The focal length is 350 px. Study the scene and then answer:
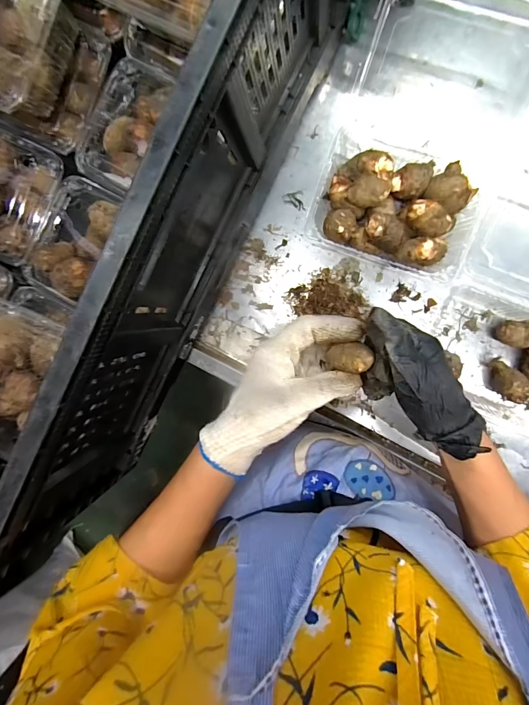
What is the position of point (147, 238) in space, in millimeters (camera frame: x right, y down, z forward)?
(-75, -73, 224)

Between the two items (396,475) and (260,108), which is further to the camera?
(396,475)

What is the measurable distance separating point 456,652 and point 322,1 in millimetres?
492

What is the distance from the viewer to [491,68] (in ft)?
1.18

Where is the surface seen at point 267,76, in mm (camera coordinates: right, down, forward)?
(3, -242, 292)

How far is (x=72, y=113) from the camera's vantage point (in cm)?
37.4

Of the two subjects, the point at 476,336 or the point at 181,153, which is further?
the point at 476,336

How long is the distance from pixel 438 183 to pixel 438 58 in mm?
155

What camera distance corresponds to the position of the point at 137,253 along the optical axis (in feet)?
0.73

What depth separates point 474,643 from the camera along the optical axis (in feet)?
0.62

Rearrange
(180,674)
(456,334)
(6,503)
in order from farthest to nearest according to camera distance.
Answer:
(456,334) → (6,503) → (180,674)

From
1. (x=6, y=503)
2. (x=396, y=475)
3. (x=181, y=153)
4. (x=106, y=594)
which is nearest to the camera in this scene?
(x=181, y=153)

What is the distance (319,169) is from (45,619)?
50.7 cm

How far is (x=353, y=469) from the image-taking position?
34.9 cm

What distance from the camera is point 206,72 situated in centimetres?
19.3

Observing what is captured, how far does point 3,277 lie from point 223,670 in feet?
1.40

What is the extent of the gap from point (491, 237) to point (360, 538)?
0.34 m

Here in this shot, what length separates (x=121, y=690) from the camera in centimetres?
17.2

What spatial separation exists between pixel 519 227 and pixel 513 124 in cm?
11.5

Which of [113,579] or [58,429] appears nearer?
[58,429]

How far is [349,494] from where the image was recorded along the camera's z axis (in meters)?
0.33

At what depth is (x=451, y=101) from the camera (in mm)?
379

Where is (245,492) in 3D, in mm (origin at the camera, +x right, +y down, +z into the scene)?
(-18, 137, 355)
